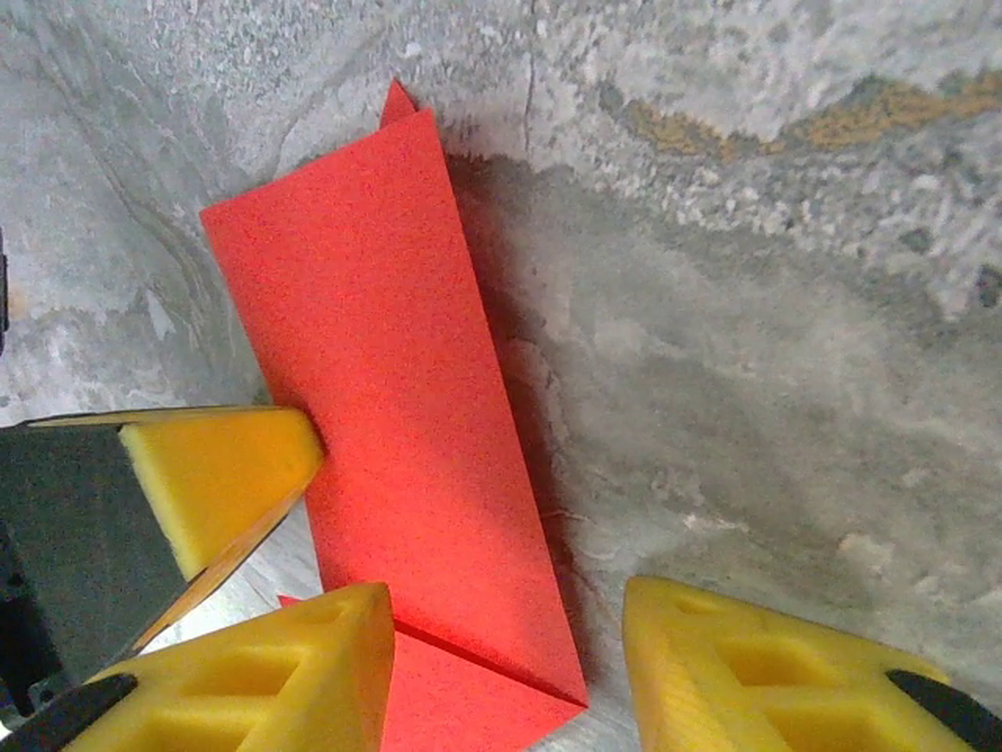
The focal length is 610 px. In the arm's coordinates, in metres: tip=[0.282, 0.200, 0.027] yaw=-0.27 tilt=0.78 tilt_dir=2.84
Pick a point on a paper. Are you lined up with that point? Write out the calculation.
Paper: at (342, 257)
Where the gripper would land if it went straight down: (558, 570)
Offset right in the picture ≈ -0.047 m
Offset up in the picture ≈ 0.046 m
Picture right, in the arm's axes = (cos(yaw), sin(yaw)) = (cos(-0.27), sin(-0.27)) = (0.964, -0.267)
Picture up, in the arm's axes = (-sin(yaw), cos(yaw)) = (0.267, 0.964)
Move = offset right * picture right + offset up * picture up = -0.047 * (0.964, -0.267) + 0.046 * (0.267, 0.964) = (-0.033, 0.057) m
New position = tip + move = (0.282, 0.200) + (-0.033, 0.057) = (0.249, 0.257) m
Length of the move = sqrt((-0.033)^2 + 0.057^2) = 0.066 m
Lined up (within 0.02 m)? 0.066 >= 0.02, so no
